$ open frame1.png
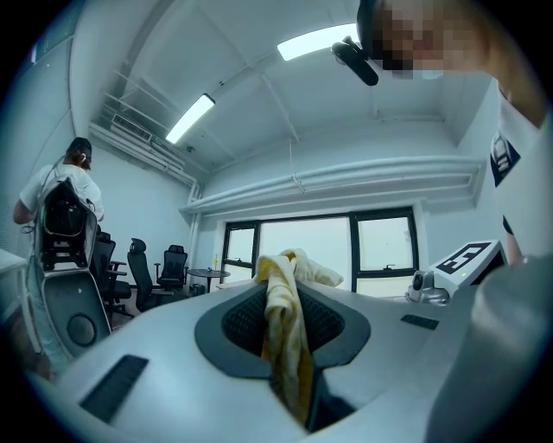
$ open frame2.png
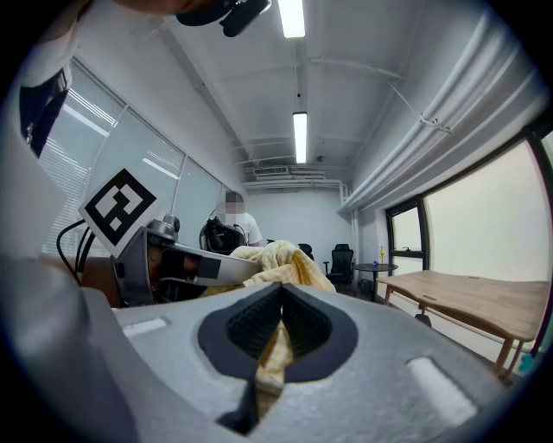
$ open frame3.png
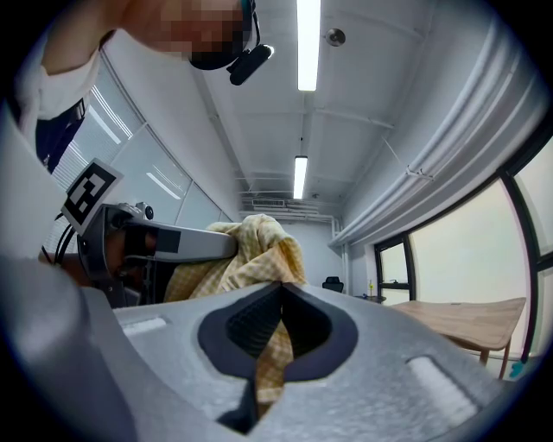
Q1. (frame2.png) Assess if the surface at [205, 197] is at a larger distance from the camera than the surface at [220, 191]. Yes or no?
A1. No

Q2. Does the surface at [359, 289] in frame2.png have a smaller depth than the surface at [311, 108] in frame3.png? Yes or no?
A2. No

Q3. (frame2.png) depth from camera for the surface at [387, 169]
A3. Roughly 1.41 metres

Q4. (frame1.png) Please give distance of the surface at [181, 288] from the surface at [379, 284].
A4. Roughly 4.35 metres

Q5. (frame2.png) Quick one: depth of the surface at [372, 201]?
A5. Roughly 2.67 metres

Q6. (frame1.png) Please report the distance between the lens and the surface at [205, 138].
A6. Roughly 2.53 metres

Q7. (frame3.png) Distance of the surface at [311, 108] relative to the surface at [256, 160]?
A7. Roughly 1.78 metres

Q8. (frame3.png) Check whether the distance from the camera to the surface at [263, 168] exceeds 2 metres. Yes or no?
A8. Yes

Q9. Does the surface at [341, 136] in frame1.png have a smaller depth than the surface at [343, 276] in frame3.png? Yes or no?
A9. Yes

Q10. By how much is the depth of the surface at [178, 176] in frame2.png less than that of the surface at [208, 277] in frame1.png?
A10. 0.33 metres

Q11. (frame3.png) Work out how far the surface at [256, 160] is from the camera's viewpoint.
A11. Roughly 3.06 metres

